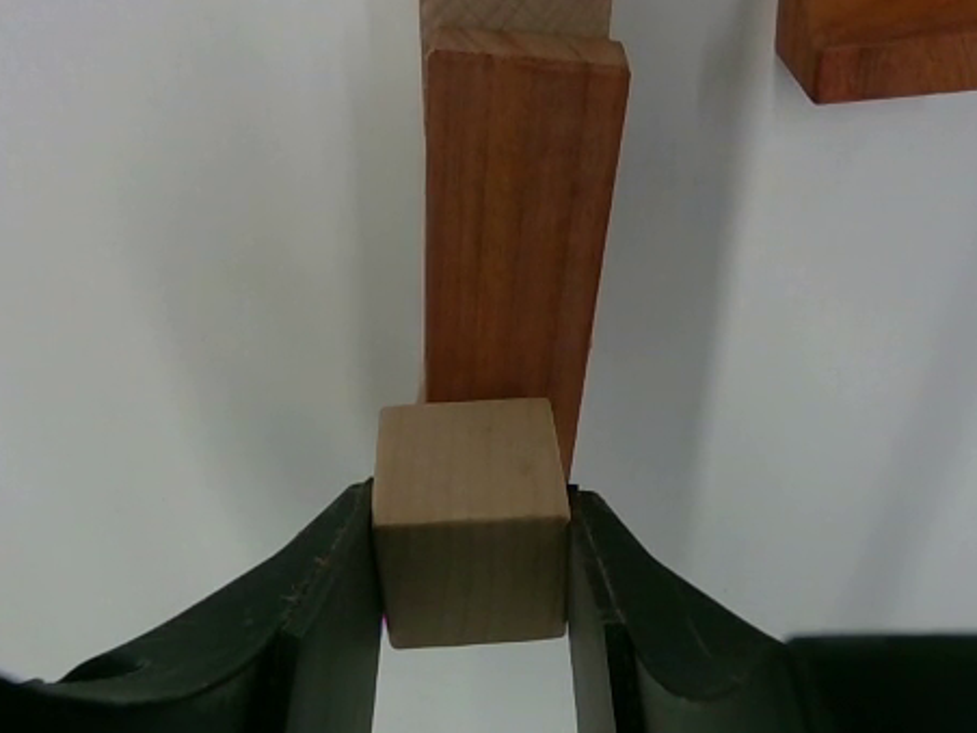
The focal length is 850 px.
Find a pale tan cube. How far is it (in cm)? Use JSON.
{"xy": [472, 509], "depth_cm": 12.9}
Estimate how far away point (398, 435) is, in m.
0.14
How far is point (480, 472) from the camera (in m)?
0.14
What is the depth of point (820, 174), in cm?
17.6
